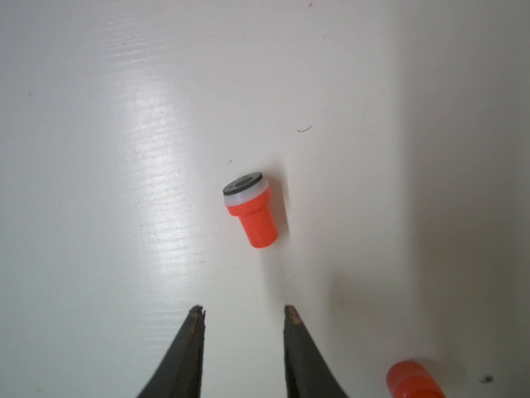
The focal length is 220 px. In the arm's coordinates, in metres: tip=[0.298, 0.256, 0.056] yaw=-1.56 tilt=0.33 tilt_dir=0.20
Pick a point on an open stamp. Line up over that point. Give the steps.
Open stamp: at (251, 210)
Where the gripper would land: (249, 267)
Offset right in the image ≈ 0.001 m
Offset up in the image ≈ 0.040 m
Image right, in the arm's axes = (cos(yaw), sin(yaw)) = (cos(-1.56), sin(-1.56)) = (0.011, -1.000)
Image up, in the arm's axes = (-sin(yaw), cos(yaw)) = (1.000, 0.011)
Move = offset right * image right + offset up * image up = 0.001 * (0.011, -1.000) + 0.040 * (1.000, 0.011) = (0.040, -0.001) m
Goal = tip + move = (0.298, 0.256) + (0.040, -0.001) = (0.338, 0.255) m
Distance to move = sqrt(0.040^2 + (-0.001)^2) = 0.040 m
Lined up already (within 0.02 m)? 0.040 >= 0.02, so no
